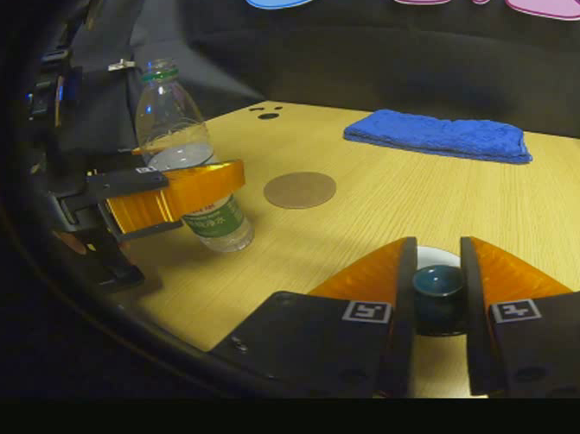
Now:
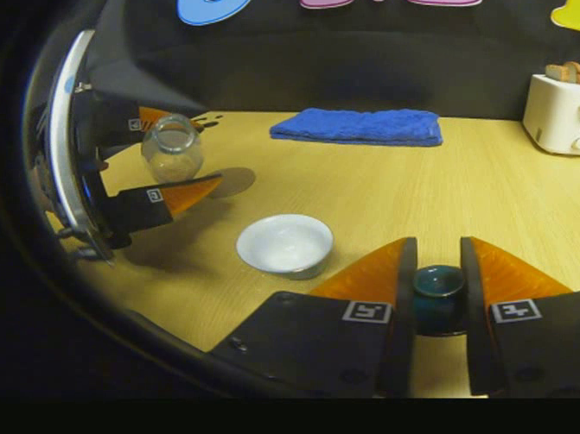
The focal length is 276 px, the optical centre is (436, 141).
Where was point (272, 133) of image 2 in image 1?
[347, 134]
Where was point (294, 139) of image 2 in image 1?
[371, 143]
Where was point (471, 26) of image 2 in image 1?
[567, 40]
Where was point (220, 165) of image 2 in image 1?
[283, 164]
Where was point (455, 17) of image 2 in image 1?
[553, 30]
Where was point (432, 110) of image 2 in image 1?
[514, 123]
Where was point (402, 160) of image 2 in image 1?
[496, 178]
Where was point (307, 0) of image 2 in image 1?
out of view
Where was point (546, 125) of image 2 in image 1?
out of view
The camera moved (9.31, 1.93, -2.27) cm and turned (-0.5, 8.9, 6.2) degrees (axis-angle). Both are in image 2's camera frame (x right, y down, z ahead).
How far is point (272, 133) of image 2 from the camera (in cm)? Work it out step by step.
Same point in image 1: (347, 134)
Lens distortion: too large to triangulate
Depth: about 53.0 cm
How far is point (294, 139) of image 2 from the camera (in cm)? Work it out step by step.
Same point in image 1: (371, 143)
Lens distortion: too large to triangulate
Depth: about 52.7 cm
